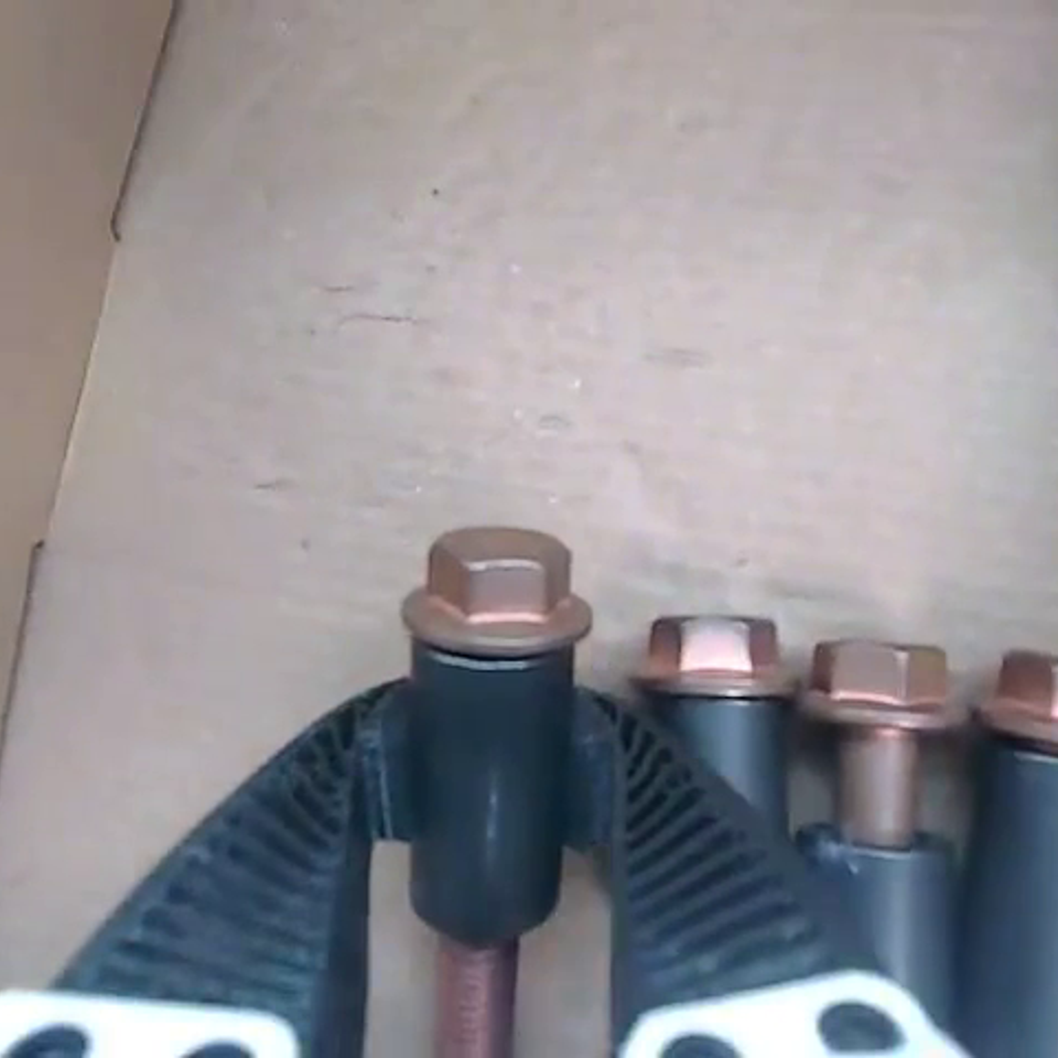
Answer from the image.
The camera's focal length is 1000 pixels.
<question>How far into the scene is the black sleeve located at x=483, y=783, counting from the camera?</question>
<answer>About 11.1 centimetres from the camera.</answer>
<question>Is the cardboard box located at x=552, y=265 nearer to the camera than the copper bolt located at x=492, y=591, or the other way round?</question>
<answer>The copper bolt, I think.</answer>
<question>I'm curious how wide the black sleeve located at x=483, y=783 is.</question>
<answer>1.8 centimetres, roughly.</answer>
